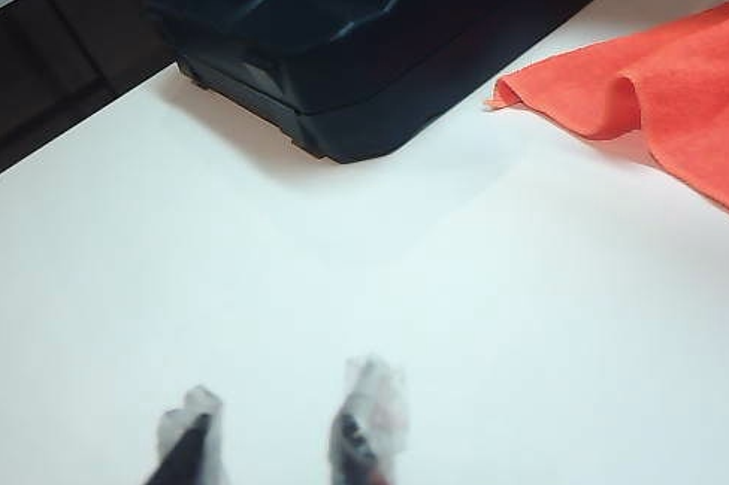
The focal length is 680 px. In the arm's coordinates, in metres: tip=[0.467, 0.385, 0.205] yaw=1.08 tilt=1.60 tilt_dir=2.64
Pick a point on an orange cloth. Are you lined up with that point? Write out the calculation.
Orange cloth: at (704, 99)
Spot straight below the gripper: below the image
Offset right in the image ≈ 0.146 m
Offset up in the image ≈ 0.243 m
Image right, in the arm's axes = (cos(yaw), sin(yaw)) = (cos(1.08), sin(1.08)) = (0.471, 0.882)
Image up, in the arm's axes = (-sin(yaw), cos(yaw)) = (-0.882, 0.471)
Move = offset right * image right + offset up * image up = 0.146 * (0.471, 0.882) + 0.243 * (-0.882, 0.471) = (-0.146, 0.243) m
New position = tip + move = (0.467, 0.385) + (-0.146, 0.243) = (0.321, 0.628) m
Distance to move = sqrt((-0.146)^2 + 0.243^2) = 0.283 m
Lined up (within 0.02 m)? 0.283 >= 0.02, so no
